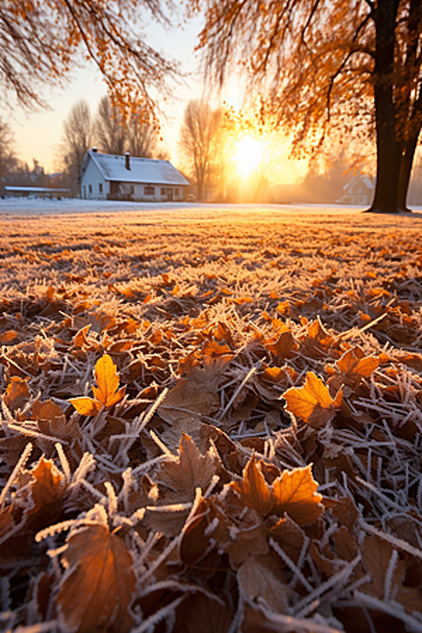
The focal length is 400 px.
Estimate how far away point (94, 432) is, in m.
0.45
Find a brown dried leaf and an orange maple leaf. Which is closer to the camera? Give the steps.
Brown dried leaf: at (194, 391), depth ≈ 48.1 cm
Orange maple leaf: at (280, 493), depth ≈ 40.0 cm
Comparison: 40.0 < 48.1
Answer: orange maple leaf
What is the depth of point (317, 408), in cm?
45.0
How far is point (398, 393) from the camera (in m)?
0.47
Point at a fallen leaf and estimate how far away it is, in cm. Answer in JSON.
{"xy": [42, 495], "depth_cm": 40.0}
